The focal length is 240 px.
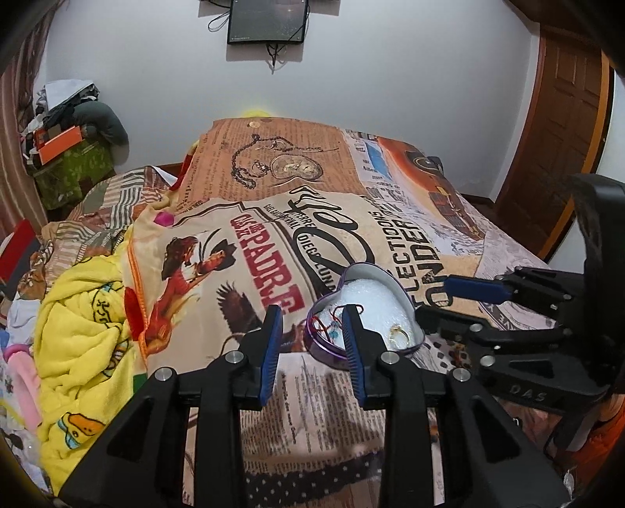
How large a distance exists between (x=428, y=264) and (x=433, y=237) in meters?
0.070

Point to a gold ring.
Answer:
(400,335)

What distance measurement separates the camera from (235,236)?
0.977 ft

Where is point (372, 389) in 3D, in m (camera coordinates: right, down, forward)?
(0.018, 0.042, 0.063)

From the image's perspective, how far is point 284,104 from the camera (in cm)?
117.1

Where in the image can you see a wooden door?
[562, 148]

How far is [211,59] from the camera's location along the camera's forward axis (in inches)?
35.35

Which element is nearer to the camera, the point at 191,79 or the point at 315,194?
the point at 315,194

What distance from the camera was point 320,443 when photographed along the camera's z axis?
0.135 metres

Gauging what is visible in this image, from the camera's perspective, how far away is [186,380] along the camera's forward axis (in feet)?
0.209

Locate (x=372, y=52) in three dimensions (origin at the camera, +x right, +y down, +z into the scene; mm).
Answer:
(336, -1140, 993)

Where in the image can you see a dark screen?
(268,19)

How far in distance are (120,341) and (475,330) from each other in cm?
40.3

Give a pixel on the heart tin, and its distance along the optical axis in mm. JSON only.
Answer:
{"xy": [332, 351], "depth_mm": 172}

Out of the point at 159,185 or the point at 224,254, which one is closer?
the point at 224,254

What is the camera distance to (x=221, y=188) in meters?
0.444

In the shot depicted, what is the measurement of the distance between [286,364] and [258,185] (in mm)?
394

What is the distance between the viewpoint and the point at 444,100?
1205 mm

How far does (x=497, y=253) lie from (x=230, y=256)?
1.401 ft

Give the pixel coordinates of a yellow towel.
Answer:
[85, 324]

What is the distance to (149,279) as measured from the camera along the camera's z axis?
30.3 cm

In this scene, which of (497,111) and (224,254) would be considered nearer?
(224,254)

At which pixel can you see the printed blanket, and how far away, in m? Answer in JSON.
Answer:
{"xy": [273, 187], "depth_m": 0.488}
